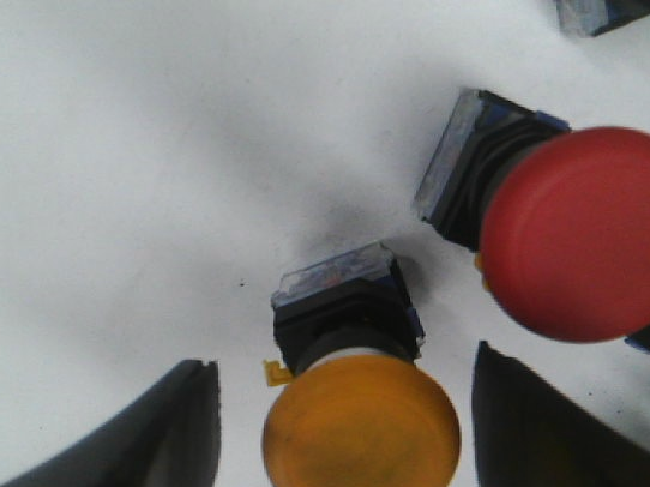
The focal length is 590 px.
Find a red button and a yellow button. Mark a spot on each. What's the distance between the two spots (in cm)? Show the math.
Red button: pixel (594, 230), depth ≈ 9.8 cm
Yellow button: pixel (362, 432), depth ≈ 10.9 cm
Gap across the image ≈ 5.3 cm
Depth gap = 10.9 - 9.8 = 1.1 cm
Total distance = √(gap across the image² + depth gap²) = √(5.3² + 1.1²) = 5.4 cm
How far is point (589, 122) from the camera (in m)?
0.168
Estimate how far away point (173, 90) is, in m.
0.159
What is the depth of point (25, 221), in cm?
16.9
